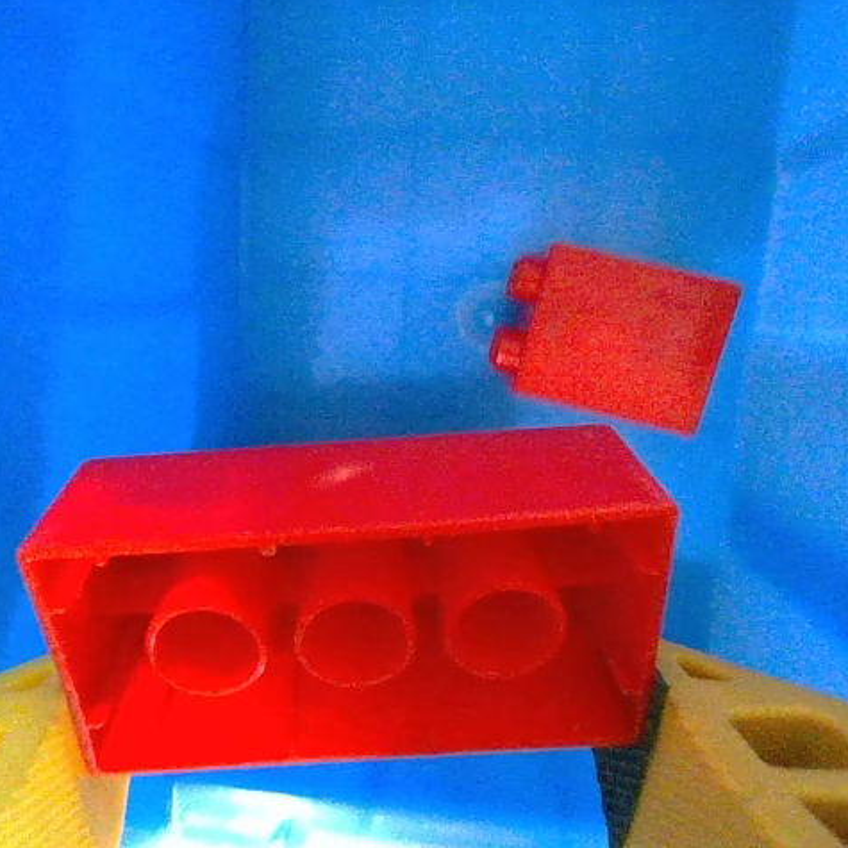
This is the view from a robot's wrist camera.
<question>Switching this landscape shot to portrait by rotating it 90 degrees to the left, is the long red brick at <354, 600> above or below the smaller red brick at <622, 336>?</question>
<answer>below</answer>
<question>A caption banner slides in from one edge of the photo. From which edge, top or bottom, must it come to cover the smaller red brick at <622, 336> before the long red brick at <354, 600>?</question>
<answer>top</answer>
<question>In pixel coordinates with the origin at the top-left and y increasing downward, which has the larger y value: the smaller red brick at <622, 336> or the long red brick at <354, 600>?</question>
<answer>the long red brick</answer>
<question>Were the photo reflected across its vertical midline, where would the smaller red brick at <622, 336> end up, right or left?</question>
<answer>left</answer>
<question>Cutting a taut straight cable from the camera to each object, which object, the smaller red brick at <622, 336> or the long red brick at <354, 600>, gets the shorter cable?</question>
<answer>the long red brick</answer>
<question>If the two were slid sideways, each keeping its distance from the camera, until they overlapped in the picture, which of the smaller red brick at <622, 336> or the long red brick at <354, 600> would be partly hidden?</question>
<answer>the smaller red brick</answer>
